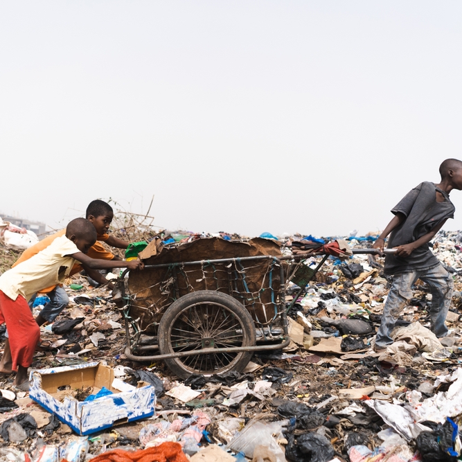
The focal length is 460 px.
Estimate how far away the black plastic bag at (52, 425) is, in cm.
291.8
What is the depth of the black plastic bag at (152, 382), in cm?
369.1
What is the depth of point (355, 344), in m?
4.508
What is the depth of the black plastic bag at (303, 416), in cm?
293.4
